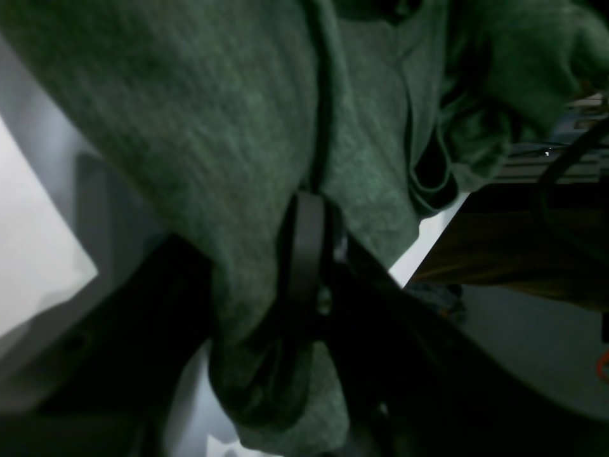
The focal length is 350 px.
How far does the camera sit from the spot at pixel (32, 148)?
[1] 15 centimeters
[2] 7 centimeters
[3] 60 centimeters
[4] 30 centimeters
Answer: [2] 7 centimeters
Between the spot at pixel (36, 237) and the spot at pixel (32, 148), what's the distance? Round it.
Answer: 2 centimeters
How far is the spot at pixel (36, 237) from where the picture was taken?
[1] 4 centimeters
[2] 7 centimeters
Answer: [2] 7 centimeters
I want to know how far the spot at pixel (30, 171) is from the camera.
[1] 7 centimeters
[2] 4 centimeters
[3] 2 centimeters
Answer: [1] 7 centimeters
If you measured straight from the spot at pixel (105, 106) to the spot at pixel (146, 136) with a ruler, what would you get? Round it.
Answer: 1 centimeter
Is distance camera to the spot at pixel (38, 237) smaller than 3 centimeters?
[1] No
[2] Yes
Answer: [1] No
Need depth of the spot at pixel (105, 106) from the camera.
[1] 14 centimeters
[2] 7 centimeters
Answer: [2] 7 centimeters
